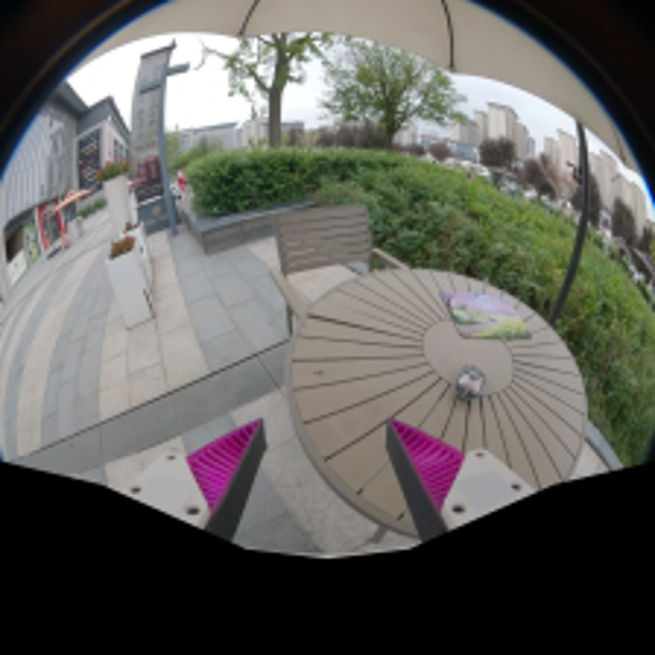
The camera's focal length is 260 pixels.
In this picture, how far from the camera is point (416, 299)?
Point (416, 299) has a depth from the camera of 71.2 cm.
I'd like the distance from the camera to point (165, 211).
From the lens, point (165, 211) is about 381.6 cm away.
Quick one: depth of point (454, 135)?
The camera sees point (454, 135) at a depth of 446.8 cm.
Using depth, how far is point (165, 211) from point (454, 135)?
A straight line from point (165, 211) to point (454, 135) would be 692.3 cm long.
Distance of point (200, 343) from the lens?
Seen from the camera, point (200, 343) lies at a depth of 173.3 cm.
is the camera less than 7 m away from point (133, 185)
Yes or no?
Yes.
